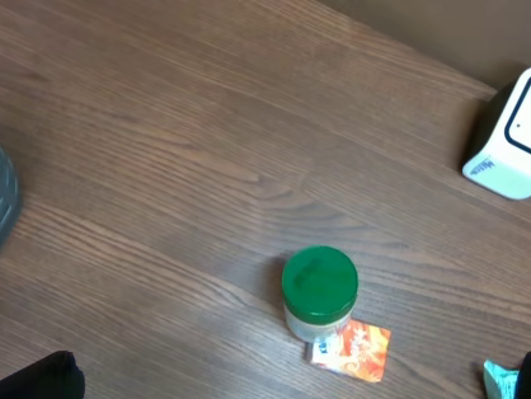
<question>To drag a selection box from the center of the green-lidded jar to the center of the orange packet located at [351, 353] in top-origin pixel coordinates, would the y displacement be negative or positive?
a. positive
b. negative</question>
<answer>a.</answer>
<question>Taking the top-left corner as the origin, which would have the minimum y pixel coordinate, the green-lidded jar or the orange packet located at [351, 353]?
a. the green-lidded jar
b. the orange packet</question>
<answer>a.</answer>
